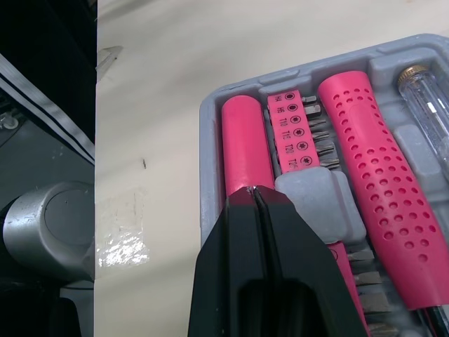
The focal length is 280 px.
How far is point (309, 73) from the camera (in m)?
0.134
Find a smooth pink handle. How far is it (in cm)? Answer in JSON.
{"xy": [407, 239], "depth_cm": 8.9}
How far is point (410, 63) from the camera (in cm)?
12.3
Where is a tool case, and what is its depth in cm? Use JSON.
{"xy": [382, 61], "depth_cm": 12.6}
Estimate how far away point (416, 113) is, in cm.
11.7
